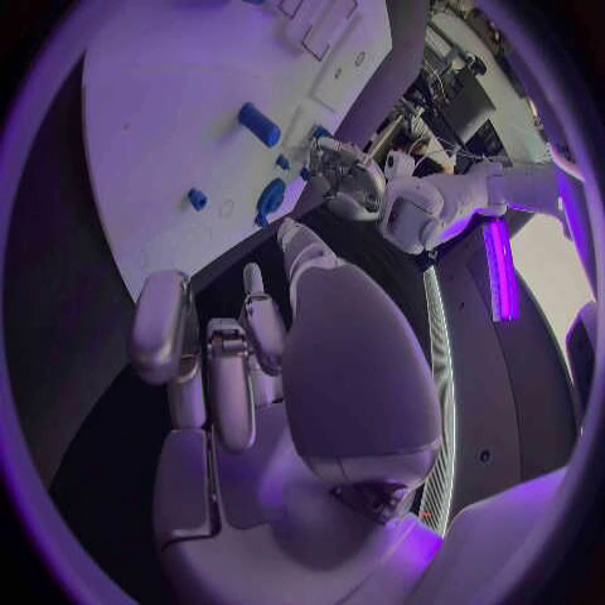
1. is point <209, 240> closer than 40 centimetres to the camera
Yes
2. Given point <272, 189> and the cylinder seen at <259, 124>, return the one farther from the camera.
Point <272, 189> is farther.
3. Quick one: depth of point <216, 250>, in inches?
That's 9.6 inches.
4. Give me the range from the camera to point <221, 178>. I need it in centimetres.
Around 14.6 centimetres.
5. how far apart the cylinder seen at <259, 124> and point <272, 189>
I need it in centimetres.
~14.8 centimetres
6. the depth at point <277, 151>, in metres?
I'd estimate 0.200 metres.
